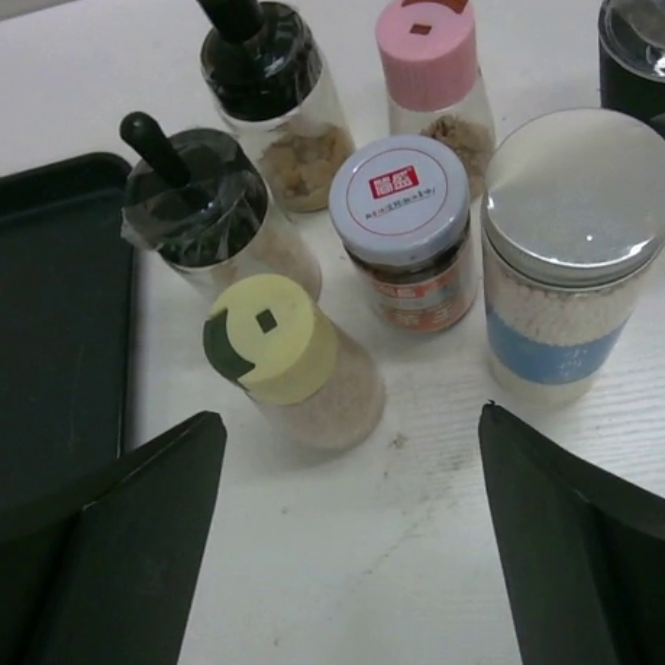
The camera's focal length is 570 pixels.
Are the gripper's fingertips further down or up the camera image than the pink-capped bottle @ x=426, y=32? down
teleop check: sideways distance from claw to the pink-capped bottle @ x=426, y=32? right 3.3 centimetres
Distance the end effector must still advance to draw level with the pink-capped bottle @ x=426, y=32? 19.5 centimetres
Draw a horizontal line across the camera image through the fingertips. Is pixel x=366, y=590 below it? yes
